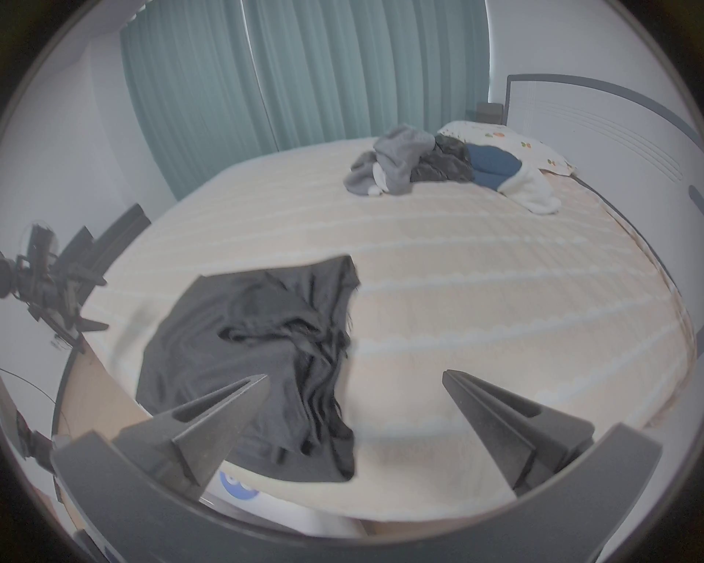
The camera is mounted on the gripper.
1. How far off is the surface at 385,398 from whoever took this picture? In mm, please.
About 147 mm.
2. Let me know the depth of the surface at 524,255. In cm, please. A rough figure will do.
About 22 cm.
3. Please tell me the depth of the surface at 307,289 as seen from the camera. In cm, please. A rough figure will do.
About 22 cm.
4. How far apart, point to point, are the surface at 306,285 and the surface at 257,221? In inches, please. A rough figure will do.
About 11 in.
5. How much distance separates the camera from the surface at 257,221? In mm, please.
About 398 mm.
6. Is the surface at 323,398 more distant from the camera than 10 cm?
Yep.
